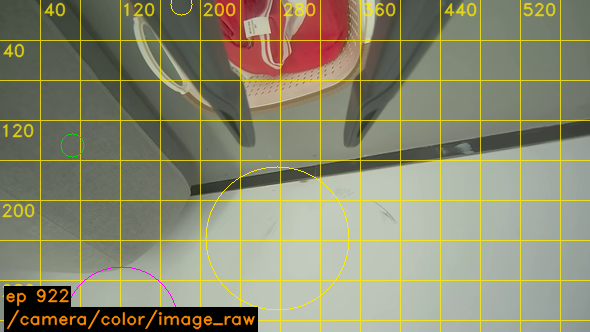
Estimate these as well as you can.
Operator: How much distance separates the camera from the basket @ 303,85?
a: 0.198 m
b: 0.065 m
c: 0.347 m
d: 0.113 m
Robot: c: 0.347 m
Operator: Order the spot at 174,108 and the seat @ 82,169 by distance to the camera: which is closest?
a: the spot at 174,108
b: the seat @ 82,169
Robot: b: the seat @ 82,169
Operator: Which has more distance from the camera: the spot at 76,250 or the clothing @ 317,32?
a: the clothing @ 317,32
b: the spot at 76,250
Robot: b: the spot at 76,250
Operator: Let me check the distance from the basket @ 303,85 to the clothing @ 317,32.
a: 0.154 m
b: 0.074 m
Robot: b: 0.074 m
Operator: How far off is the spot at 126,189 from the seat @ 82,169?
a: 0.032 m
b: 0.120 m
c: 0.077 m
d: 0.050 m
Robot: c: 0.077 m
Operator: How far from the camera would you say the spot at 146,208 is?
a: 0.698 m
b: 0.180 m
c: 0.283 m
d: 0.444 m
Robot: d: 0.444 m
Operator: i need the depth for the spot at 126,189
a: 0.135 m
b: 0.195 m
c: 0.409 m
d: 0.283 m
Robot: c: 0.409 m
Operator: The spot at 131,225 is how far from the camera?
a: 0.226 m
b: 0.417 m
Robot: b: 0.417 m
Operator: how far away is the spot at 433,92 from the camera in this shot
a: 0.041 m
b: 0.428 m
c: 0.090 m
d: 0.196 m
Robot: b: 0.428 m
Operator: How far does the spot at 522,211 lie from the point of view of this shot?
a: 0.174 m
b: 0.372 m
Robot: b: 0.372 m
